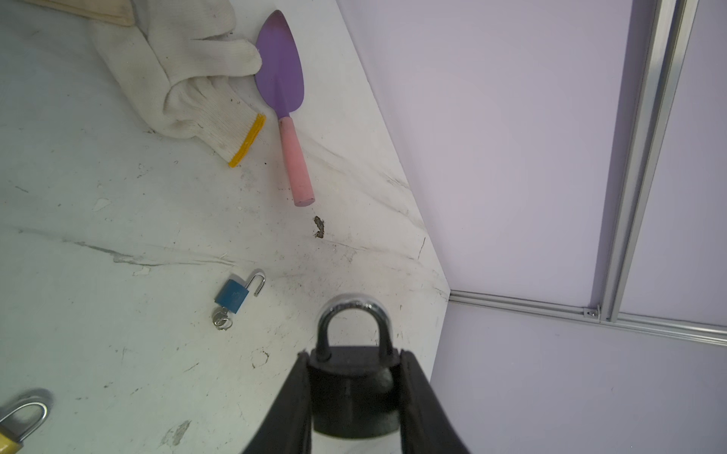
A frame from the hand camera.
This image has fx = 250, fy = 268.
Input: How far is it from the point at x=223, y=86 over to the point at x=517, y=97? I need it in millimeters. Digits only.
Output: 435
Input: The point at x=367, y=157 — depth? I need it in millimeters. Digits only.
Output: 472
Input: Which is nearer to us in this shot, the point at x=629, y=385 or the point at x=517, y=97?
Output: point at x=517, y=97
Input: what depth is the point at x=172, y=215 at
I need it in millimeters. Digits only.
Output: 227
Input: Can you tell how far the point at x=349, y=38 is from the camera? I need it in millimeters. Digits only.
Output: 435
